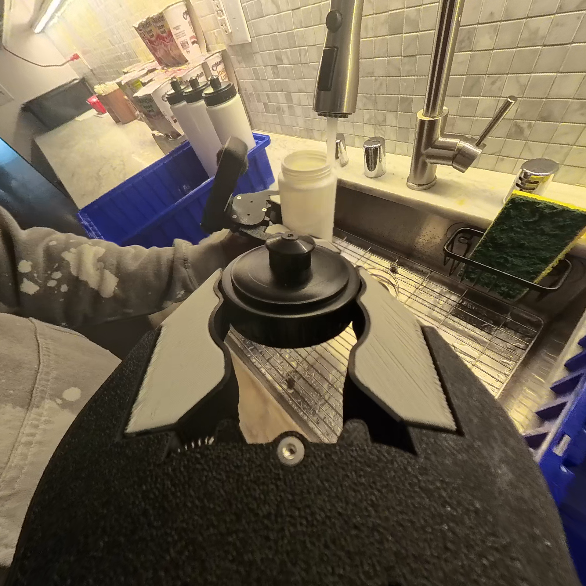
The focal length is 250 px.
<question>Find the distance between the faucet lever seen at column 456, row 149 and the camera. (in cm) Answer in JSON.</question>
<answer>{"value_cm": 38.6}</answer>
<question>What is the depth value of the black screw lid seen at column 290, row 282, in cm? Answer in JSON.</question>
<answer>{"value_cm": 10.7}</answer>
<question>What's the depth to pixel column 569, row 103, in cm? Answer in JSON.</question>
<answer>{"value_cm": 33.1}</answer>
<question>Need to know if pixel column 330, row 24 is further from the camera than the green-yellow sponge seen at column 526, row 241. Answer in JSON.</question>
<answer>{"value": false}</answer>
<question>camera to pixel column 346, row 168 distance pls
(in cm) Answer in JSON.</question>
<answer>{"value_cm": 57.3}</answer>
<question>Find the distance between pixel column 337, row 65 and the camera. (in cm) Answer in JSON.</question>
<answer>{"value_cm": 21.8}</answer>
<question>between pixel column 415, row 334 and pixel column 69, row 30 which is further from camera
Answer in JSON.</question>
<answer>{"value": "pixel column 69, row 30"}</answer>
